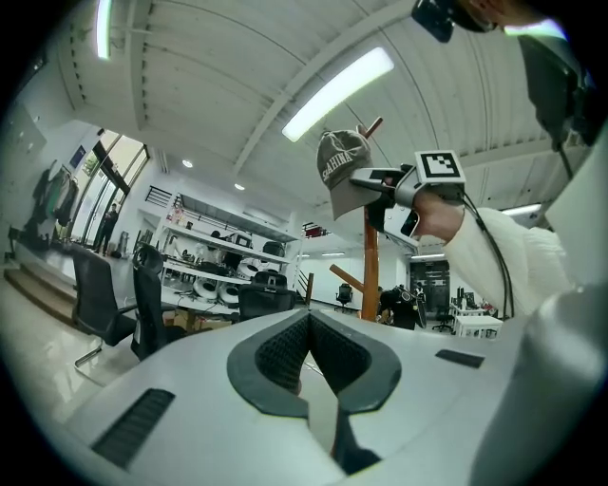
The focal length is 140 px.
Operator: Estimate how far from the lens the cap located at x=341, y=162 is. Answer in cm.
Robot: ~25.2 centimeters.
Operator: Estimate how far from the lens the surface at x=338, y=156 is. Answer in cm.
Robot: ~25.7 centimeters.
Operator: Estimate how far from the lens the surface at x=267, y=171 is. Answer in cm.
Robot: ~223.7 centimeters.
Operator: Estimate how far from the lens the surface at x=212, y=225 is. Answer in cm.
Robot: ~563.8 centimeters.
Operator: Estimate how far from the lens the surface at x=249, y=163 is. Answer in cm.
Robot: ~209.0 centimeters.
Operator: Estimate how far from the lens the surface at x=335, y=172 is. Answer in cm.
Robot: ~26.6 centimeters.
